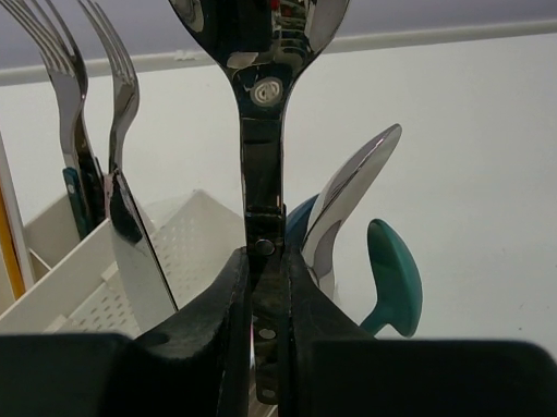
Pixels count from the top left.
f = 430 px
From the look of it, point column 423, row 58 is 503 mm from the camera.
Point column 488, row 346 sits 33 mm from the camera.
The picture puts point column 379, row 123 at a depth of 454 mm.
The camera's distance to point column 44, row 167 comes out to 467 mm.
The distance from the camera to point column 447, row 319 is 335 mm.
The estimated depth of point column 191, row 336 from the camera is 77 mm.
